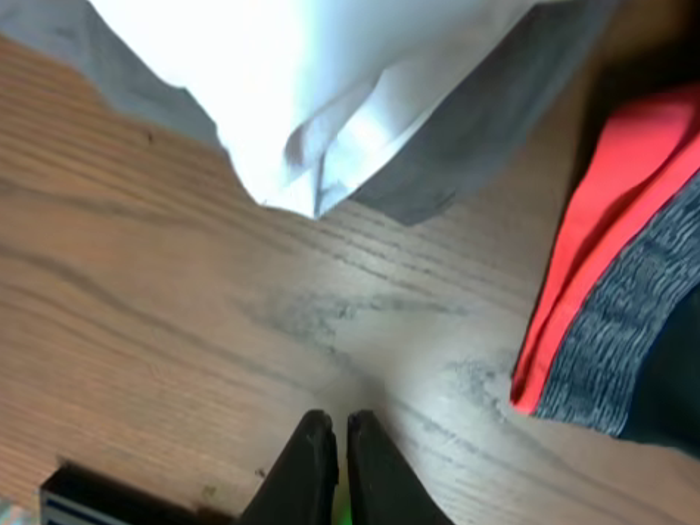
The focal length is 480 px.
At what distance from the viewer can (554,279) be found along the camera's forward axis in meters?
0.211

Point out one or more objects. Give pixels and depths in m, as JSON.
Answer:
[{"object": "waistband", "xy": [663, 279], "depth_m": 0.195}]

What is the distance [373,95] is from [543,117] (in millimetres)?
99

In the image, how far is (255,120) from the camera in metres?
0.113

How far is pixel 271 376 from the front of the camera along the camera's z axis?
267mm

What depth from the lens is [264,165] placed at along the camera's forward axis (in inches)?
4.80

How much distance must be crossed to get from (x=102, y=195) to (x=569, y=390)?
9.88 inches

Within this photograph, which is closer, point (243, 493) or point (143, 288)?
point (143, 288)

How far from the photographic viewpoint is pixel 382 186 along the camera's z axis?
17.7 centimetres

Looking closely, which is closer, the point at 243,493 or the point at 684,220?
the point at 684,220

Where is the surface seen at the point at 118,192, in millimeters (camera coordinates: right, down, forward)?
(-122, -37, 249)

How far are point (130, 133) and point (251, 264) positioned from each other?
8.9 cm

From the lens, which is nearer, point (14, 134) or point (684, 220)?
point (684, 220)

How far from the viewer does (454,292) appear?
0.229 m

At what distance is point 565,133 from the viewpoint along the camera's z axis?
197 mm

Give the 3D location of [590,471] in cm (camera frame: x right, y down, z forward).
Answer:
(12.2, 10.6, 24.3)

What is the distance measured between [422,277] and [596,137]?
0.094m

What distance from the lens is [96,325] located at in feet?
0.924
